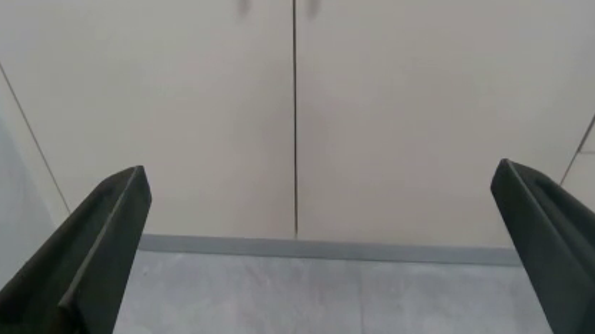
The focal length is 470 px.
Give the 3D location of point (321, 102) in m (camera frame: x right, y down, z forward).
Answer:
(0.032, -0.091, 0.663)

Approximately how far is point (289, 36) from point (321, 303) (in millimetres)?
511

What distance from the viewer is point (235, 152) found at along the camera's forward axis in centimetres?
72.5

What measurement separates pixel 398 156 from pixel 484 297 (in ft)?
1.219

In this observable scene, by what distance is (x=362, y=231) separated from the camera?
837 millimetres

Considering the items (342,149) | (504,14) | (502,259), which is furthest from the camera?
(502,259)

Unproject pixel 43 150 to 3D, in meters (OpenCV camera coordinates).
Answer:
(-0.404, -0.026, 0.729)

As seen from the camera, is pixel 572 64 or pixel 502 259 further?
pixel 502 259

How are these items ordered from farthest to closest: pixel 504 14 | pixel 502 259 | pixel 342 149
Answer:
1. pixel 502 259
2. pixel 342 149
3. pixel 504 14

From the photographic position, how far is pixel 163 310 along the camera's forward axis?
2.827 feet

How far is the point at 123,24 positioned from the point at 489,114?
509mm

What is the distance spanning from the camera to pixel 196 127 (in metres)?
0.696

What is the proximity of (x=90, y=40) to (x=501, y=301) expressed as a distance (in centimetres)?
82.4

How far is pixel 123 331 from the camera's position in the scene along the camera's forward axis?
0.822m

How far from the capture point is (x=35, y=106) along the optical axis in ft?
2.222

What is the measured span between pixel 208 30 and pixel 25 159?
0.388m

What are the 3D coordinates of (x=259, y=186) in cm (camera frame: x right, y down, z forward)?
(-6.4, 3.3, 77.2)

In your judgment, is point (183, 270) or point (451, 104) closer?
point (451, 104)

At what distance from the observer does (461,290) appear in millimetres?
894

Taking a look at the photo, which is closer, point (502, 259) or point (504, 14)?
point (504, 14)

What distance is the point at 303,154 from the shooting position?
2.379 ft

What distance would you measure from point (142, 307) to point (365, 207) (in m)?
0.462

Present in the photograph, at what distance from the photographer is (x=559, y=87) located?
24.93 inches
